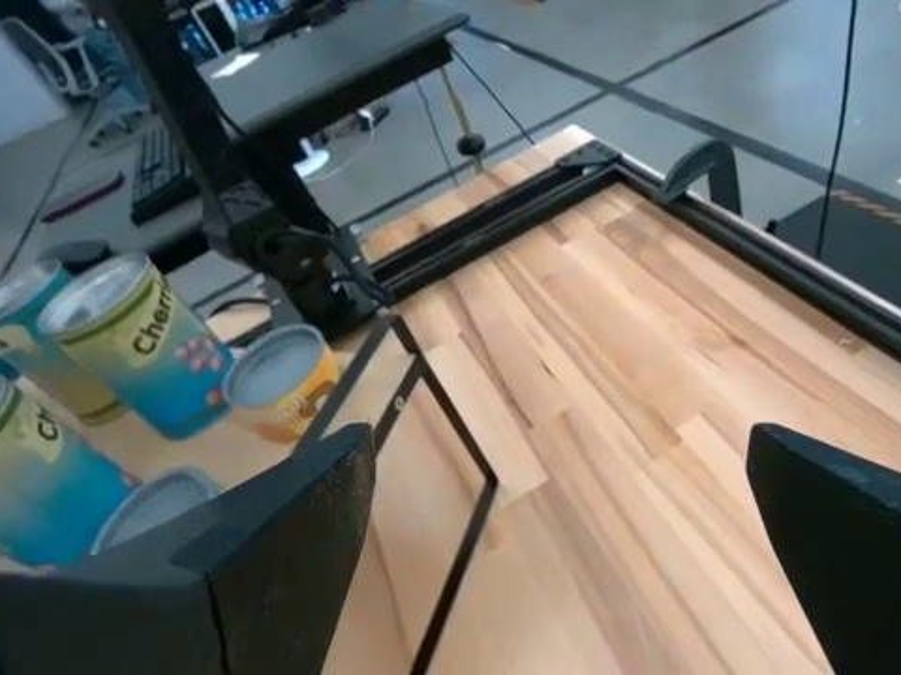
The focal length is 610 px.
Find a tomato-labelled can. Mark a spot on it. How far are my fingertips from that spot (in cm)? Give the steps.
Where the fingertips would meet: at (571, 445), depth: about 10.9 cm
Tomato-labelled can: at (282, 375), depth: about 34.6 cm
Forward = object depth - fingertip depth = 34.6 - 10.9 = 23.7 cm
Right of the fingertips: about -14.1 cm
Down from the fingertips: about 0.1 cm
Distance = sqrt(forward^2 + right^2 + down^2) = sqrt(23.7^2 + (-14.1)^2 + 0.1^2) = 27.6 cm
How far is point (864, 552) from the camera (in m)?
0.078
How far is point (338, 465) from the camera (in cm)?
8.8
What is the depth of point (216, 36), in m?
3.299
